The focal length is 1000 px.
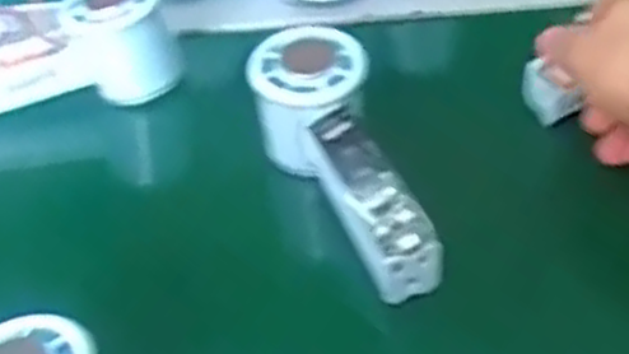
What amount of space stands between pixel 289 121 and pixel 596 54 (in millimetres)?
154

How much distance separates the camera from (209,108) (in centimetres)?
67.5

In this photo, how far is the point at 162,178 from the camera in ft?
2.204

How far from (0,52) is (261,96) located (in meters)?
0.173

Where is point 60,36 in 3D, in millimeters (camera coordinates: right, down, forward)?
(-146, -81, 582)

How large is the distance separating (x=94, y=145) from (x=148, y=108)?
44 millimetres

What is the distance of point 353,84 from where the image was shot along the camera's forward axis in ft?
1.643

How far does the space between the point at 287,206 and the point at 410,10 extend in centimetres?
16.7

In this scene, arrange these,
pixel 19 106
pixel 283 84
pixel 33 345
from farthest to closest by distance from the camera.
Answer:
pixel 19 106
pixel 283 84
pixel 33 345

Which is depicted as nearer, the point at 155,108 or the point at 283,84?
the point at 283,84

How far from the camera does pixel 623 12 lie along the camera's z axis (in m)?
0.463

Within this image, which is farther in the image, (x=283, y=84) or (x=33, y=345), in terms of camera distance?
(x=283, y=84)

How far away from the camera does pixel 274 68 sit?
1.668 ft

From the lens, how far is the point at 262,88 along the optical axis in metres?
0.503

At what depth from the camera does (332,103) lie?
49.2 cm

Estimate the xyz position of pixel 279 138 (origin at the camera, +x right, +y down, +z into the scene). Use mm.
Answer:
(-18, -20, 513)

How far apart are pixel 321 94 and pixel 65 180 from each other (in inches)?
9.35

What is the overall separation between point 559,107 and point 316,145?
0.134 m

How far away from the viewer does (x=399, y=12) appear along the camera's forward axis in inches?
25.21

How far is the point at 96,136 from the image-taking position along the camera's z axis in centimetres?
62.6

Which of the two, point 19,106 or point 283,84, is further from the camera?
point 19,106

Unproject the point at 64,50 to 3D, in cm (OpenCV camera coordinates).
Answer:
(-14.4, -7.3, 58.3)

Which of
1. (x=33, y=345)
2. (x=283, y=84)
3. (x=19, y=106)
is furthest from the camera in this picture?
(x=19, y=106)
